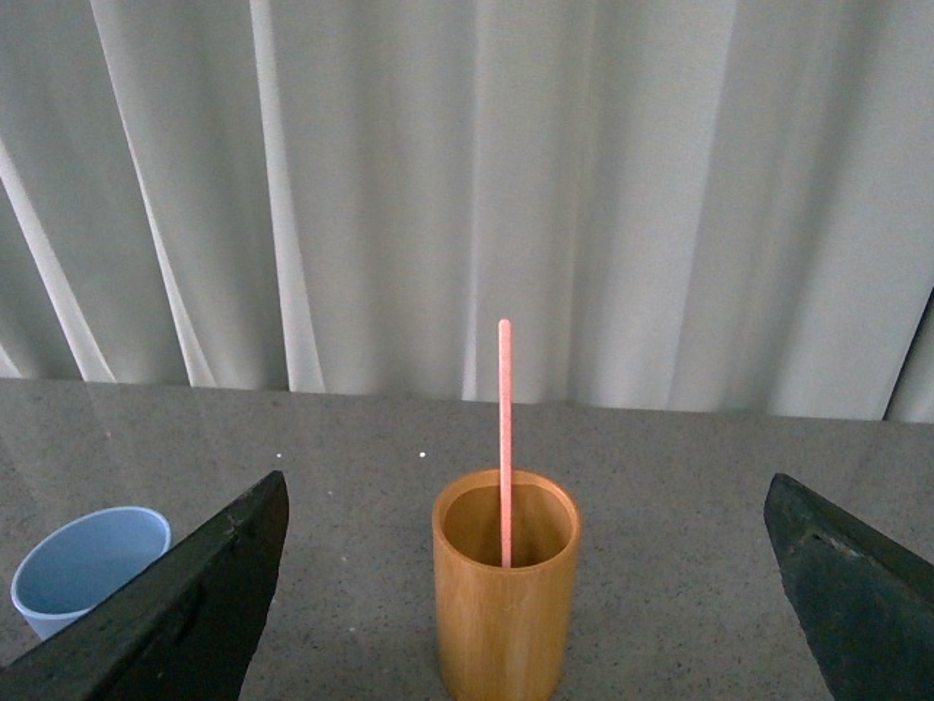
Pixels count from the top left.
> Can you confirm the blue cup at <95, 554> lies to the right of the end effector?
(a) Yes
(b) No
b
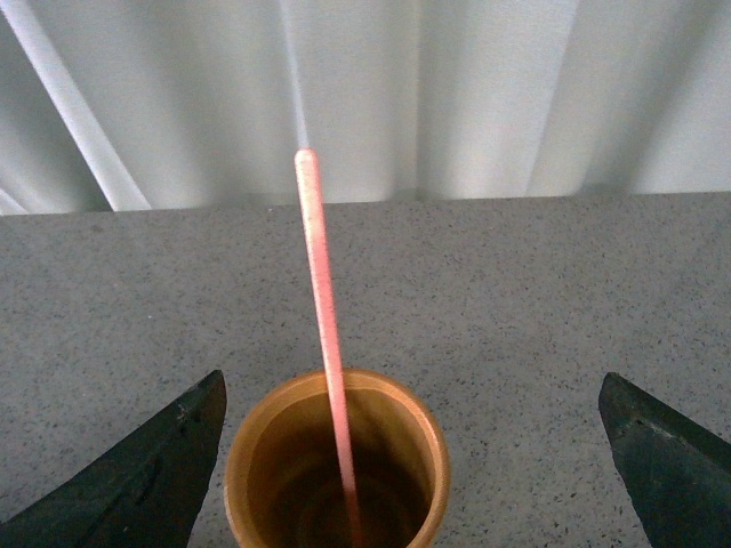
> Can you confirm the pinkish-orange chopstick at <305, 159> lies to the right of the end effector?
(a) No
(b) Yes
a
